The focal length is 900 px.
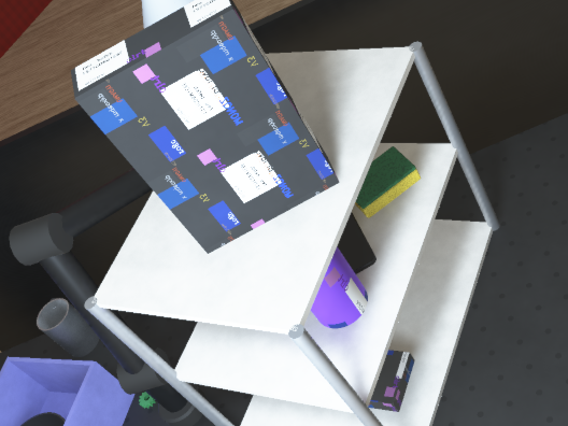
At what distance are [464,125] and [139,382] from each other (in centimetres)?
94.4

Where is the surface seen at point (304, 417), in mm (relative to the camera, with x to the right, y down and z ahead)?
(33, 318, 1400)

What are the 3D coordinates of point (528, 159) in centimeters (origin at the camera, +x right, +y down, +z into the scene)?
(42.2, -9.2, 153.2)

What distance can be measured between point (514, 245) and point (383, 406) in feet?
1.115

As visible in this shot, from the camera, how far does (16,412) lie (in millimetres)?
1619

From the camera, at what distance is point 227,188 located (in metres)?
1.063

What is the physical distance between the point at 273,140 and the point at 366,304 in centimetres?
30.3

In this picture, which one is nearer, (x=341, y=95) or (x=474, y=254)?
(x=341, y=95)

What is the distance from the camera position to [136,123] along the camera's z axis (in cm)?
97.2

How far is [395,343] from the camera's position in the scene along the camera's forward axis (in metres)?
1.410

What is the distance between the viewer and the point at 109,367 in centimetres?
166.4

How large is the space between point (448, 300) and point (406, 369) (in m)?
0.140

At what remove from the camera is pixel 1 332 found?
224.9 centimetres

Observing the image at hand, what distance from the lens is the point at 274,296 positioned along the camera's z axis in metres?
1.035

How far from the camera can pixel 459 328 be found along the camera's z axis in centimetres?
137.6
